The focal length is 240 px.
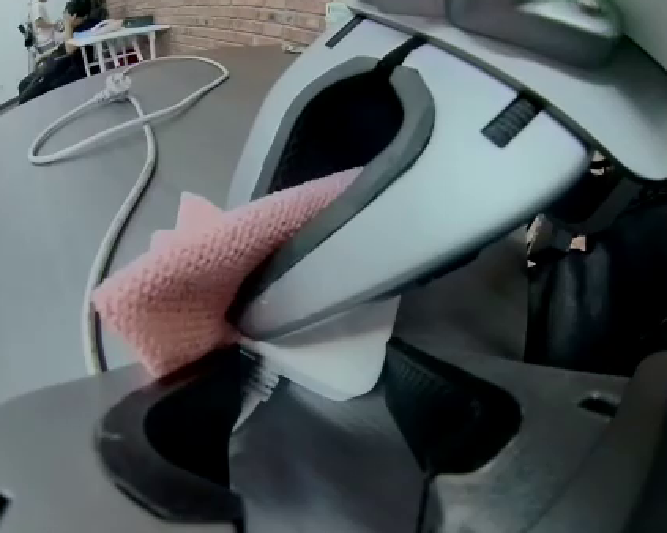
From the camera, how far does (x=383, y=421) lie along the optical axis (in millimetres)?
109

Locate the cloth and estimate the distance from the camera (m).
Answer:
(188,276), 0.060 m

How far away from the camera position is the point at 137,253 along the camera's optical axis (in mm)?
123

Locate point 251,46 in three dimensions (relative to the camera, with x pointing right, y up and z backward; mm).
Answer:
(-249, 681, -527)

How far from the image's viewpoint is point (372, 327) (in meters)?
0.10

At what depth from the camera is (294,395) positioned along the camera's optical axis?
0.351 feet

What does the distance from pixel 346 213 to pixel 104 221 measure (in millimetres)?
177

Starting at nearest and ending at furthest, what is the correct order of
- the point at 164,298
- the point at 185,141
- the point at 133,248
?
1. the point at 164,298
2. the point at 133,248
3. the point at 185,141

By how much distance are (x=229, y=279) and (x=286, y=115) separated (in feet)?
0.22

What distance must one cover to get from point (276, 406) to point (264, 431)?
0.041 ft

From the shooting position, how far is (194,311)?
6.9 cm

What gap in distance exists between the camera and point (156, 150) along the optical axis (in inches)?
6.94

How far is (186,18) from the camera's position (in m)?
0.79

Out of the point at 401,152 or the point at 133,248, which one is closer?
the point at 401,152

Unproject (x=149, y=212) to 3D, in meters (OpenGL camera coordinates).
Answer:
(-0.133, 0.035, -0.140)

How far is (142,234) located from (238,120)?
18.5cm

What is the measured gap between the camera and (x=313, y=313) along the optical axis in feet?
0.24

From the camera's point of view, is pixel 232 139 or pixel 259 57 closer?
pixel 232 139
